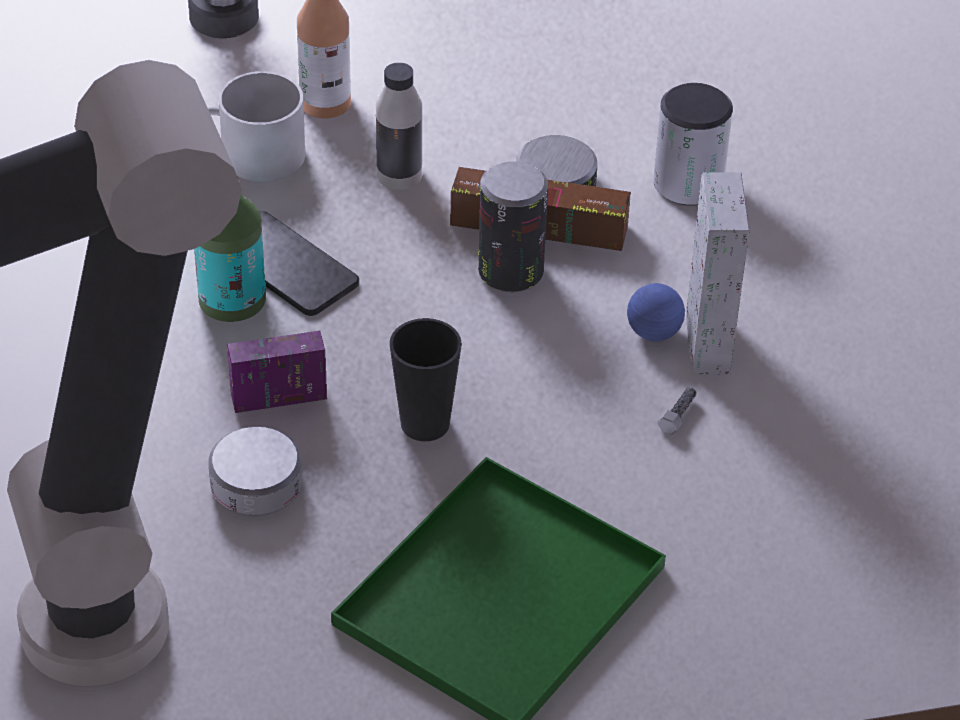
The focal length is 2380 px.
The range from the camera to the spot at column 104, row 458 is 1.87 meters.
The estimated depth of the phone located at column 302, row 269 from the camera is 2.38 meters.
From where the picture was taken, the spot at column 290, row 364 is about 2.22 meters away.
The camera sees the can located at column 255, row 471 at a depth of 2.15 meters.
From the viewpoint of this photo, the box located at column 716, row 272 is 2.20 meters away.
